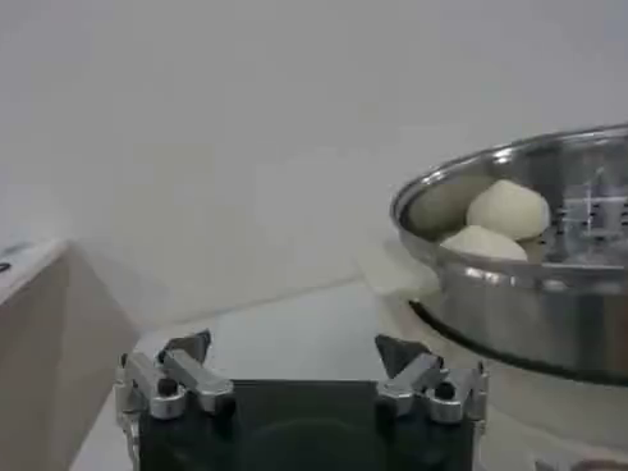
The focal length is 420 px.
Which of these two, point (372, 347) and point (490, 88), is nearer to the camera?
point (372, 347)

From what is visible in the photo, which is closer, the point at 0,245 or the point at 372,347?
the point at 372,347

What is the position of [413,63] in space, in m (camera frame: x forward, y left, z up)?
(0.634, -0.144, 0.253)

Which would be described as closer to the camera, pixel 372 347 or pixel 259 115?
pixel 372 347

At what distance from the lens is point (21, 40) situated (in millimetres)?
597

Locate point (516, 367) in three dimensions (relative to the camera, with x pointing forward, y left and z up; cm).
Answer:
(26.8, -12.2, -8.0)

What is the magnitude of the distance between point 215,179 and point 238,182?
0.038 meters

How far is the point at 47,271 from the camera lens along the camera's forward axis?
2.351ft

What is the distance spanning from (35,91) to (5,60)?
0.060 m

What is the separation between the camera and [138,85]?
625 millimetres

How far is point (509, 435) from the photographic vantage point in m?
0.312

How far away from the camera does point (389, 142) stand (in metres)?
0.670

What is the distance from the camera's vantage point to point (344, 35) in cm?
61.7

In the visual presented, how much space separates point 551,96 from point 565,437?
21.35 inches

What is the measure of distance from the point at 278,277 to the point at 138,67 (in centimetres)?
40.4

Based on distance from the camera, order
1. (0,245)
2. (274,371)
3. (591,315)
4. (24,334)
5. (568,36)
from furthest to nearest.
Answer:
(24,334) > (0,245) > (568,36) > (274,371) > (591,315)

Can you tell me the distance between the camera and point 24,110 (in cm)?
63.0

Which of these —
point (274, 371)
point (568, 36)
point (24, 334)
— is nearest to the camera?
point (274, 371)

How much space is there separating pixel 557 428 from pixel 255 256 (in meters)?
0.517

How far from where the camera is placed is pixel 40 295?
73.3cm

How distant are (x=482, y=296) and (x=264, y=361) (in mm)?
389

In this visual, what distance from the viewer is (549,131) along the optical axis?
0.679 metres

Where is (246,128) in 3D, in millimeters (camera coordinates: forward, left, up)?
(652, 107, 167)
